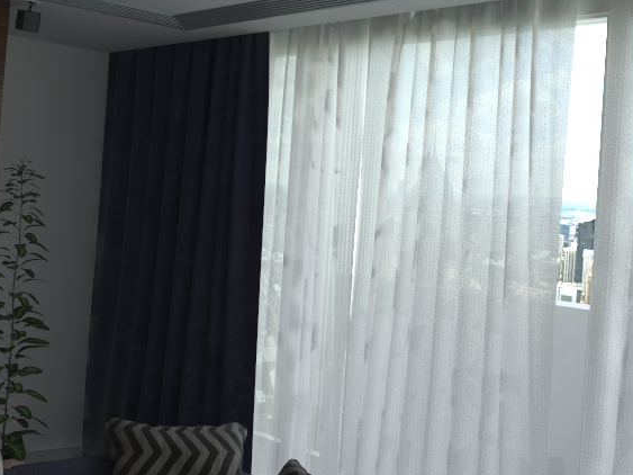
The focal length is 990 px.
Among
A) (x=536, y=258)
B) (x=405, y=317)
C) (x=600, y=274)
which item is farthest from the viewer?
(x=405, y=317)

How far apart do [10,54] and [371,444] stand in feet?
10.1

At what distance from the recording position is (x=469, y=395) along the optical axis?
414 cm

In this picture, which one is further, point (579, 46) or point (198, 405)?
point (198, 405)

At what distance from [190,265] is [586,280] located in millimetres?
2374

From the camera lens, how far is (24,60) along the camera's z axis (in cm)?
579

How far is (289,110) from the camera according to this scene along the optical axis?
5.03 metres

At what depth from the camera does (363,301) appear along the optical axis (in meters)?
4.60

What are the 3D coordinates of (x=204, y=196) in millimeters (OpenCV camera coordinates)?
(-606, -223, 5340)

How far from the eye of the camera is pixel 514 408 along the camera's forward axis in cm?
396

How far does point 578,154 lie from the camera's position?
3901 mm

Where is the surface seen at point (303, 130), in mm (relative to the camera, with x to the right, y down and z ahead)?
(-67, -536, 4919)

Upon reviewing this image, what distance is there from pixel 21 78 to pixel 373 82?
92.5 inches

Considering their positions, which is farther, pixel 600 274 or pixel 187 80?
pixel 187 80

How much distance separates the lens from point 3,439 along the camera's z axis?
534 cm

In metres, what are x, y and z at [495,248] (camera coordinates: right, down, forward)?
(0.72, 0.04, 4.04)

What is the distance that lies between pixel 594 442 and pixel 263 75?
2.47 meters

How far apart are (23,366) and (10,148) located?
1299 millimetres

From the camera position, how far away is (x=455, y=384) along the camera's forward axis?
413cm

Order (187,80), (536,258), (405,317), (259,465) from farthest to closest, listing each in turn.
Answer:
1. (187,80)
2. (259,465)
3. (405,317)
4. (536,258)

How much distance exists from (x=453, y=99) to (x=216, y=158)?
1.59 meters

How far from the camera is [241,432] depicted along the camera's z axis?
4.24 metres

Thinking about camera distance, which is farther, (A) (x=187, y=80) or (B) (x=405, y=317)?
(A) (x=187, y=80)
